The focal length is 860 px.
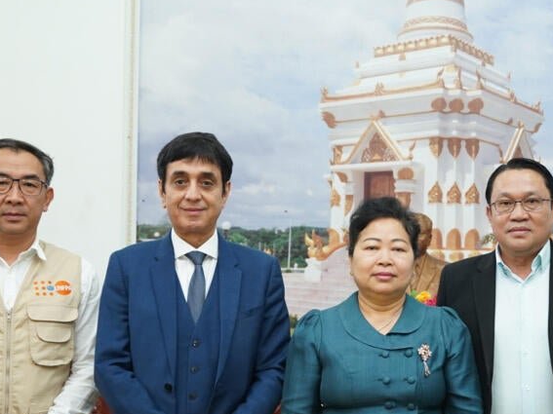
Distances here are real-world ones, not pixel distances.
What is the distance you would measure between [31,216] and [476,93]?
2.24 m

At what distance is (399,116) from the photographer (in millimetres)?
4150

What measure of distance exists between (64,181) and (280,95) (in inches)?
43.2

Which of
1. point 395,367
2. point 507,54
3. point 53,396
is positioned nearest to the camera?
point 395,367

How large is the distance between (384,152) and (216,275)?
1964mm

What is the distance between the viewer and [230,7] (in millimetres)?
4300

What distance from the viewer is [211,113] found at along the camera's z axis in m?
4.28

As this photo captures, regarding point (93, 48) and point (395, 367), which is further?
point (93, 48)

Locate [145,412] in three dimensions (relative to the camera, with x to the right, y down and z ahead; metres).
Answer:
(-0.32, 0.51, 2.19)

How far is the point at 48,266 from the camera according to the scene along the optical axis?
2642mm

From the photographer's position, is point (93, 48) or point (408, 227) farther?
point (93, 48)

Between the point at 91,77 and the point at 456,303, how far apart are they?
260cm

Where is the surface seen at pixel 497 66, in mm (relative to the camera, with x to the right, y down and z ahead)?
(1054, -676, 4067)

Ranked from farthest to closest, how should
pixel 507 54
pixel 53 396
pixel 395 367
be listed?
pixel 507 54
pixel 53 396
pixel 395 367

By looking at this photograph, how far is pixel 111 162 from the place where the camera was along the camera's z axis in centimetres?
434

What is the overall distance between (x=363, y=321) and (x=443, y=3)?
7.93 feet

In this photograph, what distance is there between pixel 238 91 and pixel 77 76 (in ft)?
2.50

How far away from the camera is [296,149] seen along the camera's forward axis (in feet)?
13.8

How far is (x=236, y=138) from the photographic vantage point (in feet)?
14.0

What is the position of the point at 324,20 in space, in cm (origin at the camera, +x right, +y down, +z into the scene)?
(24, -89, 423)

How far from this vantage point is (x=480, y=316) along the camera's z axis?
7.40 feet

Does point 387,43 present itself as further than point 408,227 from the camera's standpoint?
Yes

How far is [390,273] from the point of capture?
6.93 feet
